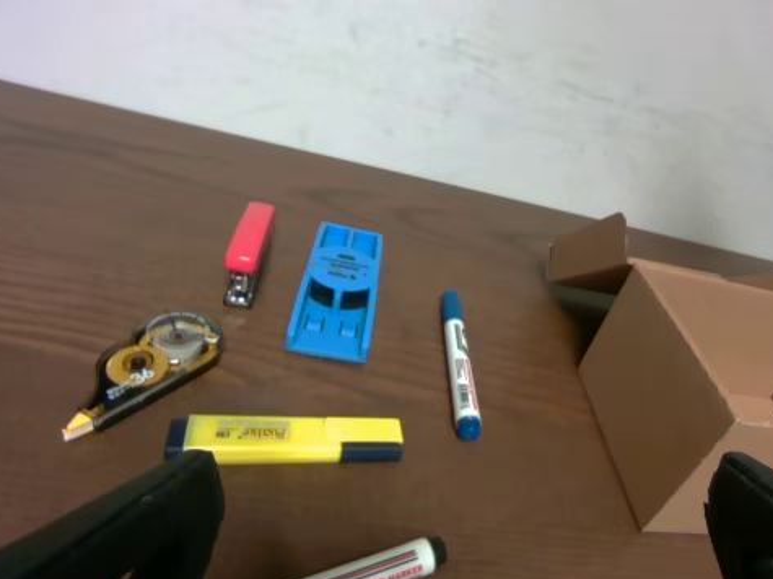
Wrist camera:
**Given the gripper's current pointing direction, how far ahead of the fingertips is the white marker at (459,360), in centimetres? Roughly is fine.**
Around 23 cm

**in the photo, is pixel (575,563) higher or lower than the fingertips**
Lower

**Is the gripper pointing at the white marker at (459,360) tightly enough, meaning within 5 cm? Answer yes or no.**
No

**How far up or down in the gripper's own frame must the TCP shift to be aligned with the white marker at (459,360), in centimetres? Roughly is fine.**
Down 12 cm

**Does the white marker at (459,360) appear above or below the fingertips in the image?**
Above

